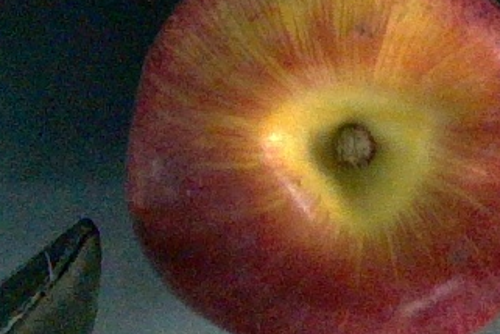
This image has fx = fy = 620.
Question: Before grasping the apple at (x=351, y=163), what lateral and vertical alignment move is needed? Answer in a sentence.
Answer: Move the gripper 0.1 cm to the left and 1.5 cm up.

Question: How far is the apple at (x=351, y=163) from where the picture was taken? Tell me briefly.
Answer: Close to 9.4 cm.

